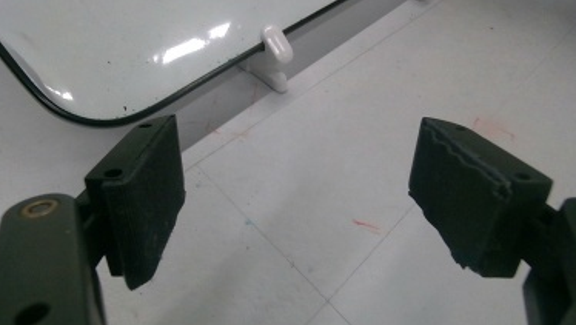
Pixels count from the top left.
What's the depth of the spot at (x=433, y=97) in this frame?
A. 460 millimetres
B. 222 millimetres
B.
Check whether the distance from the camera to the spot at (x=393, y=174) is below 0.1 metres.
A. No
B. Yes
A.
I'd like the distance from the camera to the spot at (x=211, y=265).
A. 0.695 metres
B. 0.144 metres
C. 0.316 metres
B.
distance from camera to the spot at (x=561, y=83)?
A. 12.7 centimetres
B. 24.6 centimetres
B.
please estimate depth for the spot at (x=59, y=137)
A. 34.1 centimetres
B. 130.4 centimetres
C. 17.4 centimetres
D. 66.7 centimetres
C.
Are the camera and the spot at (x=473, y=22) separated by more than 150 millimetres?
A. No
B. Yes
B.
